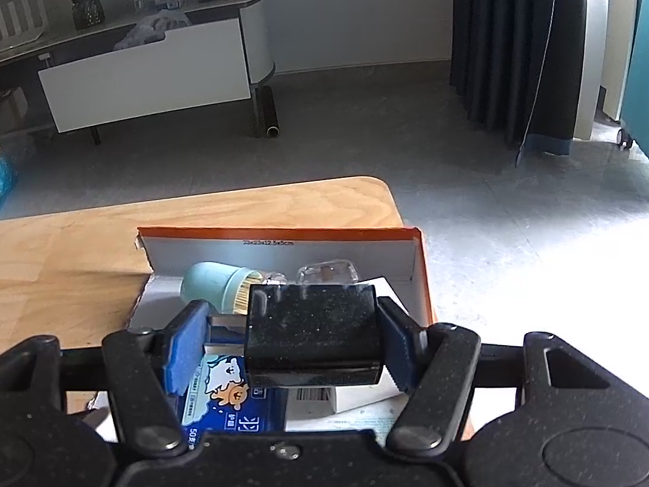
Measured across, the black charger block at (x=309, y=335) comes to 3.6cm.
The distance from the camera to the black charger block at (x=309, y=335) comes out to 11.4cm.
